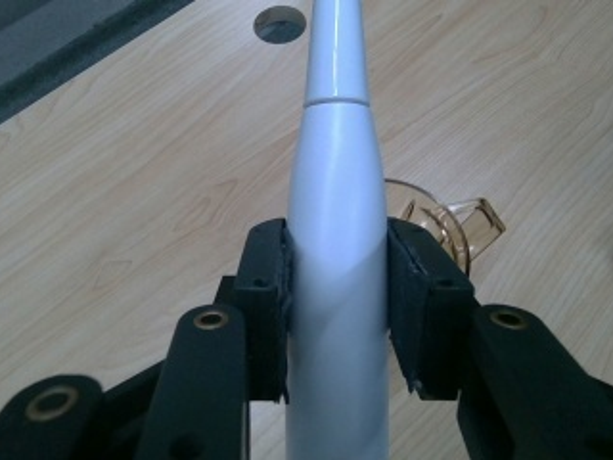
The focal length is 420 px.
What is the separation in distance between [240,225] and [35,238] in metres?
0.157

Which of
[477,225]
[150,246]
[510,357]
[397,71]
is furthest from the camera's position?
[397,71]

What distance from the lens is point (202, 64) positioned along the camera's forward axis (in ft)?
1.215

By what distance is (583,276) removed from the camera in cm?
28.7

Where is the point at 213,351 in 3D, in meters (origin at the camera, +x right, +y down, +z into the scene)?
(-0.014, 0.019, 0.063)

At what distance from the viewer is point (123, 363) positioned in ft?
0.884

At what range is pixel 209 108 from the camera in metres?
0.350

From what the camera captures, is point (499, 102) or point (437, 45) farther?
point (437, 45)

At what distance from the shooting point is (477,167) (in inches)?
12.65

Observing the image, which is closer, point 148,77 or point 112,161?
point 112,161

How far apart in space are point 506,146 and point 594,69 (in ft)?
0.377

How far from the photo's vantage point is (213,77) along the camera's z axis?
1.192 ft

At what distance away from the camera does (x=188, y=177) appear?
0.324 m

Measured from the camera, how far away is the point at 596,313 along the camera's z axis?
27.7 cm

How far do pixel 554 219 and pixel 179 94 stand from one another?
1.031 feet

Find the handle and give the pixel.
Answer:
[338, 213]

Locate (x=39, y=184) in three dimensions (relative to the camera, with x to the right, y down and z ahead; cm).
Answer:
(-21.6, -3.6, 32.5)

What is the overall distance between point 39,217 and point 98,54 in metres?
1.060
